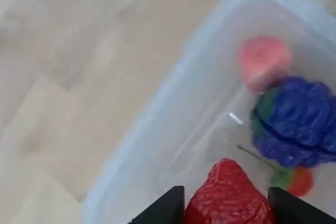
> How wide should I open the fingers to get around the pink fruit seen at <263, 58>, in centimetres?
3.0 cm
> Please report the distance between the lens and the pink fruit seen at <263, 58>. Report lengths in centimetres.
15.0 cm
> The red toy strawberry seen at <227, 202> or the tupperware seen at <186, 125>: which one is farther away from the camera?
The tupperware
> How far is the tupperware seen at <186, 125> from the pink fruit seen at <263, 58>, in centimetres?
6.9 cm
